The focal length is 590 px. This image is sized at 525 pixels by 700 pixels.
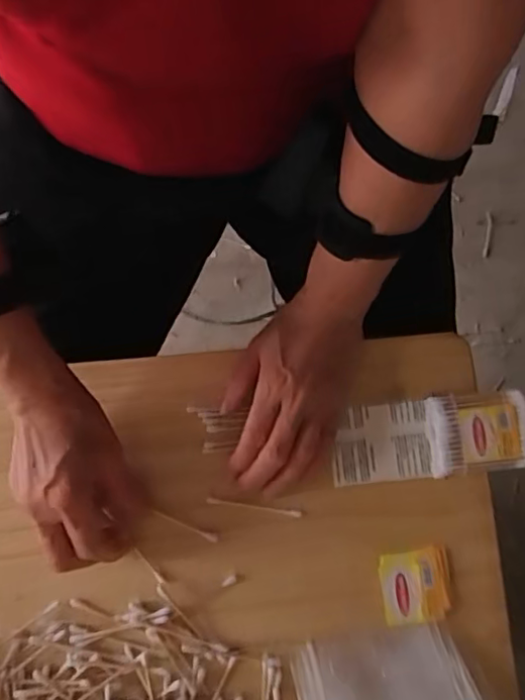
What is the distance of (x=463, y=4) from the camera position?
0.767 feet

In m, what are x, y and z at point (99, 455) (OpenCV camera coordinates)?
(-0.108, 0.069, 0.401)

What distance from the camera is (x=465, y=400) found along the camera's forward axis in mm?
444

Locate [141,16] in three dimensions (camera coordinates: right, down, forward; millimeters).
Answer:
(-61, -171, 294)

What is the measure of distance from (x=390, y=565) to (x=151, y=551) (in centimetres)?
17.5

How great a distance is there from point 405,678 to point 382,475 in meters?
0.136

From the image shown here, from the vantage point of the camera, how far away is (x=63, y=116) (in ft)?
1.370

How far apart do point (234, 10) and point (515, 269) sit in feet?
2.700

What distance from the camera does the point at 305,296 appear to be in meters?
0.427

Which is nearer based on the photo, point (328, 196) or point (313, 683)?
point (328, 196)

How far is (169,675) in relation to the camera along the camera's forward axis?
42.4cm

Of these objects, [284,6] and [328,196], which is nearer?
[284,6]

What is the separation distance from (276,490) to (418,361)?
0.149 meters

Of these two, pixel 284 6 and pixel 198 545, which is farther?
pixel 198 545

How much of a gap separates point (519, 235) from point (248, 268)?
46.8 cm

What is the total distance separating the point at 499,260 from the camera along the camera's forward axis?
3.185 ft

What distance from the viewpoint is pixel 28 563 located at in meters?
0.447

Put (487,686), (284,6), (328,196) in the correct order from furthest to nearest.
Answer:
1. (487,686)
2. (328,196)
3. (284,6)

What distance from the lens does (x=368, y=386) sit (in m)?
0.459

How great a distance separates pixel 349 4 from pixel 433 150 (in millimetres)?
81

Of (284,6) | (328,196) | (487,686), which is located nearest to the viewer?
(284,6)

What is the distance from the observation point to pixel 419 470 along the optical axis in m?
0.447

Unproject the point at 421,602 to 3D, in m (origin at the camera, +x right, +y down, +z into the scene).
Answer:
(0.116, 0.181, 0.428)
